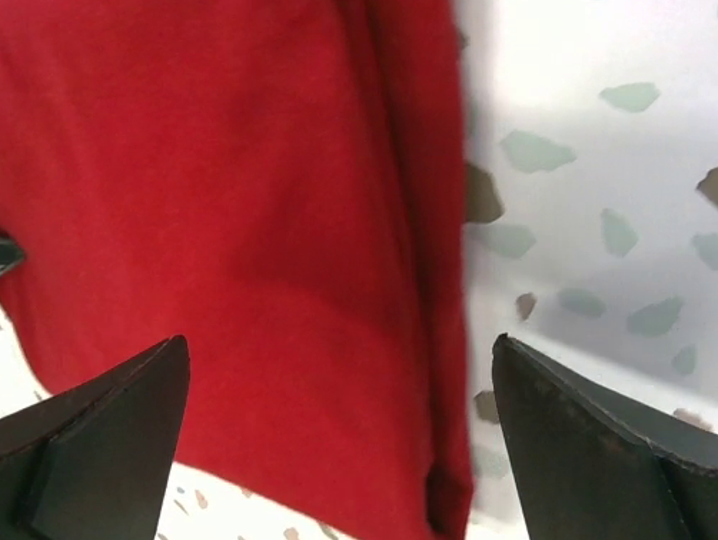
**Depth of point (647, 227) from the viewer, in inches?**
5.1 in

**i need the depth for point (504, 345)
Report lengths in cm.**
14.0 cm

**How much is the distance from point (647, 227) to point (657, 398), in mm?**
48 mm

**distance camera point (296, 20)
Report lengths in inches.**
4.6 in

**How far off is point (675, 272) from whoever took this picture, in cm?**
13.0 cm

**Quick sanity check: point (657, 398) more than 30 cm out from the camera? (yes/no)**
no

